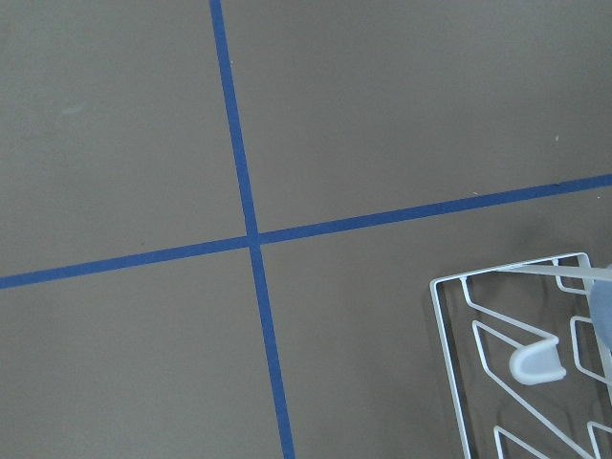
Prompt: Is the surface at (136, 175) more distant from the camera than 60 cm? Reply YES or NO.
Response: NO

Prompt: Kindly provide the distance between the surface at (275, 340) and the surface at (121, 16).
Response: ~32.1 cm

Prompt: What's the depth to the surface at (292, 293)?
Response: ~38.2 cm

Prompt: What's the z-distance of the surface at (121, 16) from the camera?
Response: ~40.0 cm

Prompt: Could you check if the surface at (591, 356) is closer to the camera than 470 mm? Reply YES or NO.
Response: YES

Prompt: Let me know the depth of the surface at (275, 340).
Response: ~38.0 cm

